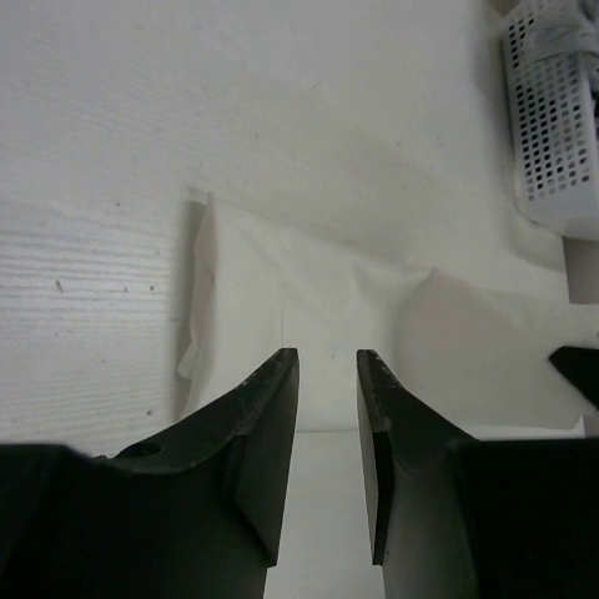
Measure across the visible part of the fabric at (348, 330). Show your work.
True span: about 22.0 cm
Endpoints: (192, 304), (549, 365)
Span in the image = sqrt((549 - 192)^2 + (365 - 304)^2) = 362 px
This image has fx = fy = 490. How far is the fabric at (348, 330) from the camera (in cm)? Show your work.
Distance from the camera = focal length * true span / span in the image = 490 * 22.0 / 362 = 29.8 cm
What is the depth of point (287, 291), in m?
0.316
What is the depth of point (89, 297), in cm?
22.6
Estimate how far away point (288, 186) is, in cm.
32.9
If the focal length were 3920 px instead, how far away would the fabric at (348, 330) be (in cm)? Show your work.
Distance from the camera = focal length * true span / span in the image = 3920 * 22.0 / 362 = 238.2 cm
